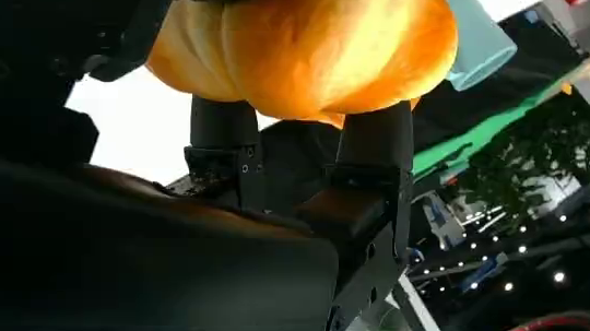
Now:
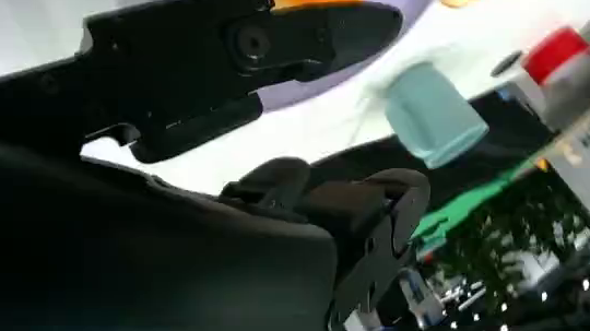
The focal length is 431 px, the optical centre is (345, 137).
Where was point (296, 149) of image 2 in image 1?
hidden
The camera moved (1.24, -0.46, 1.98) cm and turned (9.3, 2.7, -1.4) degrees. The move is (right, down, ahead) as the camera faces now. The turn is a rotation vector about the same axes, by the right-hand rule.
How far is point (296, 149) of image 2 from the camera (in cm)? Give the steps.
In image 1: hidden, so can't triangulate
Estimated depth ~ 48.6 cm
